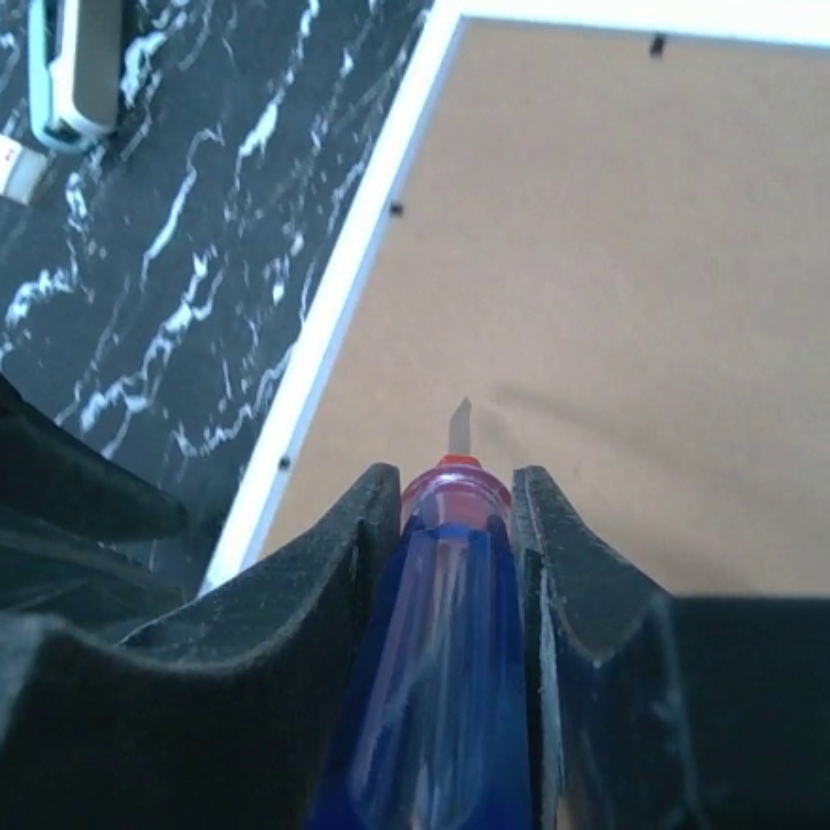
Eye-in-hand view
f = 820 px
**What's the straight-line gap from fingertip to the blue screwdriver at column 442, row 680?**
4.9 cm.

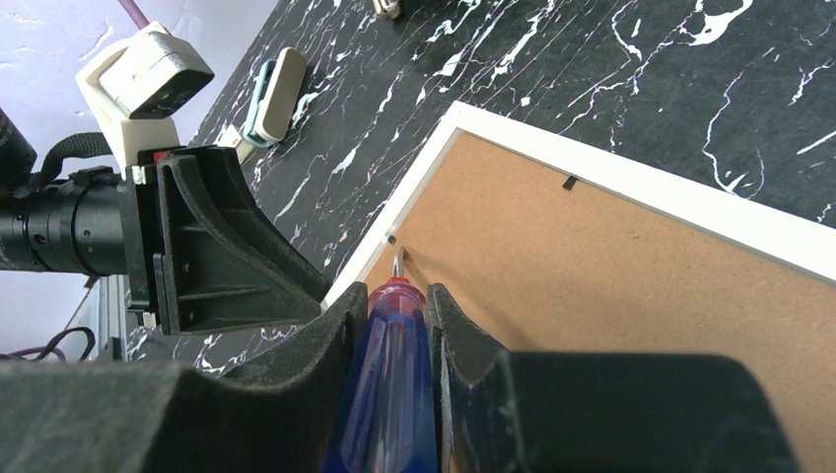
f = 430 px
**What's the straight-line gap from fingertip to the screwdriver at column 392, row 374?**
4.4 cm.

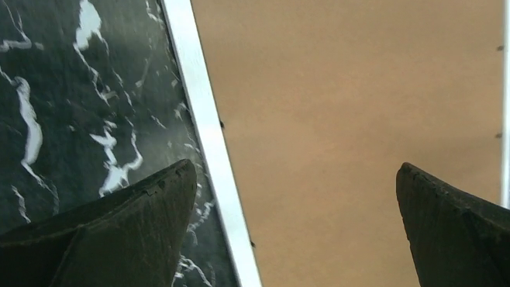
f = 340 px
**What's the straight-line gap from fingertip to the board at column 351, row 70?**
14.4 cm.

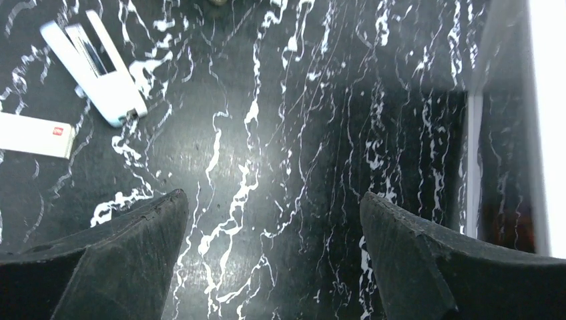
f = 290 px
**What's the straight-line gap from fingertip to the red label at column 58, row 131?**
23.0 cm.

